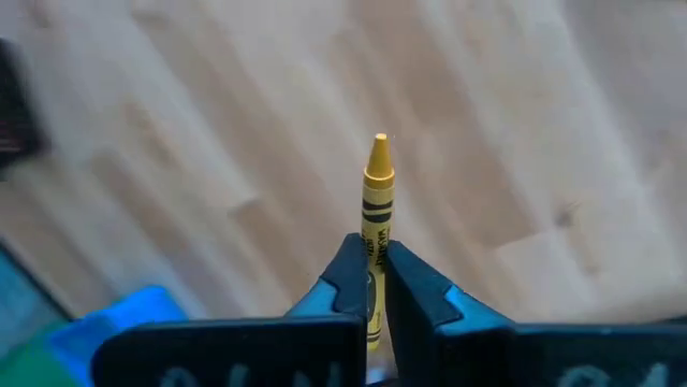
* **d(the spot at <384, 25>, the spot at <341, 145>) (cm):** 7.6
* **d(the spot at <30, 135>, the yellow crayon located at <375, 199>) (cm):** 33.8
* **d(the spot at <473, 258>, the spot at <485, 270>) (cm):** 1.2
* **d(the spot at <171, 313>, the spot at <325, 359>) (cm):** 35.6
